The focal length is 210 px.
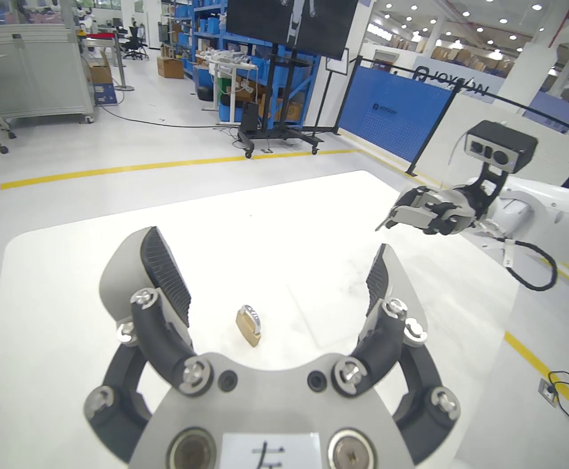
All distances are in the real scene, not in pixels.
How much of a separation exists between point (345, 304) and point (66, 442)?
38.1 centimetres

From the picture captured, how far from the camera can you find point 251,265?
378mm

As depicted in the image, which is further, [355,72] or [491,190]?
[355,72]

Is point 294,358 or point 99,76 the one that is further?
point 99,76

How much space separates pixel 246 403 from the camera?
0.056 m

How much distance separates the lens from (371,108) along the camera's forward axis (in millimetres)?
3007

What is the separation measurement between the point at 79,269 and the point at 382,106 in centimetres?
363.8

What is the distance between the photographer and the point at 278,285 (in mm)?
361

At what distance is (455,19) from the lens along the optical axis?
3923mm

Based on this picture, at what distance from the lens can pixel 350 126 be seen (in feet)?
11.007

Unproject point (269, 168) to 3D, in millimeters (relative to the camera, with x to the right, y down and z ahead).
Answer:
(-76, -691, 2228)

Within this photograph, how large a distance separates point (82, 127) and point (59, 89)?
1.360ft

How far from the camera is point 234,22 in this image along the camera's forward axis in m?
1.556

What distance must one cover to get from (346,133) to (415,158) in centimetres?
124.0

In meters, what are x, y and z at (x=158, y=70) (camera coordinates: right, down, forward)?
(-2.805, -3.872, 4.778)

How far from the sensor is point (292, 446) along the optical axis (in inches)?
1.96

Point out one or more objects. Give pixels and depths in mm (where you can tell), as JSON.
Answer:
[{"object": "key", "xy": [382, 225]}, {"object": "padlock", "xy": [249, 327], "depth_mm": 271}]

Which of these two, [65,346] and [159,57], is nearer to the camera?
[65,346]
